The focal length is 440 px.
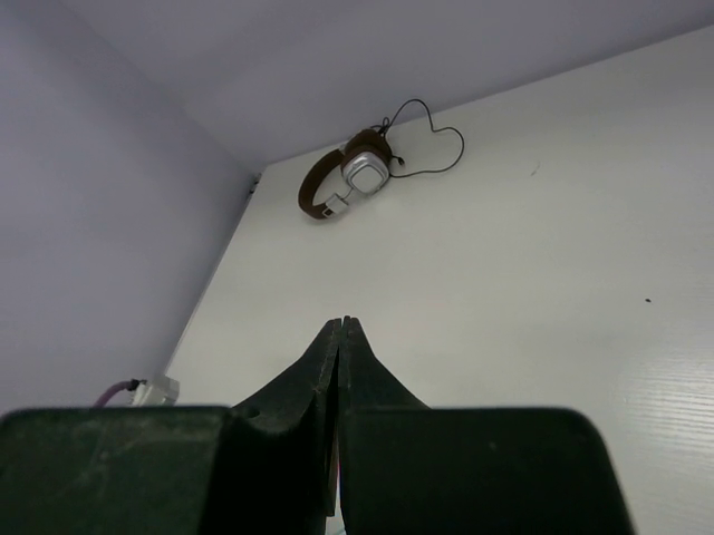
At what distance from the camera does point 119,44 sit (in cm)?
84.8

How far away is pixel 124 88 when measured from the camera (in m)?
0.87

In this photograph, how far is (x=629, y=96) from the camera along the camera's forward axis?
54.9 centimetres

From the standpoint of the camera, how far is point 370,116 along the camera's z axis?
0.83m

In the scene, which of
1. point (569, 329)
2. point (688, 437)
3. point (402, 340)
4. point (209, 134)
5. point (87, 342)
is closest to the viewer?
point (688, 437)

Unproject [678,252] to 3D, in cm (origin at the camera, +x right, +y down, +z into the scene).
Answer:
(30.7, -1.8, 41.8)

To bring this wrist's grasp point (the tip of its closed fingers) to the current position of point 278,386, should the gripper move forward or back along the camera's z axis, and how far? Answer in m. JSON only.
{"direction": "back", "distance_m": 0.060}

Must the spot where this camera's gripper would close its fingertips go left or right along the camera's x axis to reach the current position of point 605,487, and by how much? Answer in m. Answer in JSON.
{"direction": "right", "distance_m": 0.022}

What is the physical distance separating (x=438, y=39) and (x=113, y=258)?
69.1 centimetres

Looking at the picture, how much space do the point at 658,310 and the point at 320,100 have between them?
66.1cm

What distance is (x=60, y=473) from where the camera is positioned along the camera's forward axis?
31 millimetres

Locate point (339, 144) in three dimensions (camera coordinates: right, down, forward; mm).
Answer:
(-40, -262, 912)

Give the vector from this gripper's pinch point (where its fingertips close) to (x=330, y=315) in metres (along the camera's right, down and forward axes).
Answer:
(-0.037, 0.047, 0.500)

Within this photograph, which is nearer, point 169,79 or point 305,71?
point 305,71

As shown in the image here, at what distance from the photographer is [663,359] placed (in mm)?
379

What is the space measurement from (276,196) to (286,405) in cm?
90.0

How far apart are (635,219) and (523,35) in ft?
1.08

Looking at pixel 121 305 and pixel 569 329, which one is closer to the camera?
pixel 569 329

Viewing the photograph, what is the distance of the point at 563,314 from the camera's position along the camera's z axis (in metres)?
0.45

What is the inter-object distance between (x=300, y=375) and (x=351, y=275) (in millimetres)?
576

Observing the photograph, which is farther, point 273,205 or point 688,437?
point 273,205

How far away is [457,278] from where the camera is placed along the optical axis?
553mm

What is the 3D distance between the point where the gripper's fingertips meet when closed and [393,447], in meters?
0.12

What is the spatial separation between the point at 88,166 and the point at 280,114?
0.37 metres

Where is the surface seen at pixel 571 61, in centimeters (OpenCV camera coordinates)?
(30.8, -30.4, 63.3)

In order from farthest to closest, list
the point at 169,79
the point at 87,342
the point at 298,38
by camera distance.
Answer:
the point at 169,79
the point at 87,342
the point at 298,38

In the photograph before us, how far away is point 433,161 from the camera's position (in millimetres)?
702
